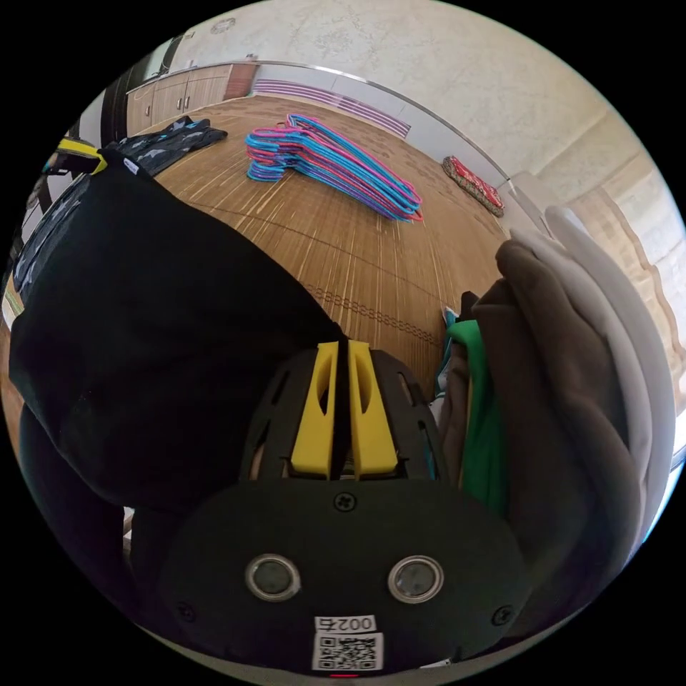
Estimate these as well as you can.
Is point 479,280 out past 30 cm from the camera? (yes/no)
yes
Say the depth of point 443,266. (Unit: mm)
444 mm
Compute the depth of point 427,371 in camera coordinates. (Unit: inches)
11.9 in
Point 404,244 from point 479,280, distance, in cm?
32.1 cm
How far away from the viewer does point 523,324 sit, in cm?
10.3 cm
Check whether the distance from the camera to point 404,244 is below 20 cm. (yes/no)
no
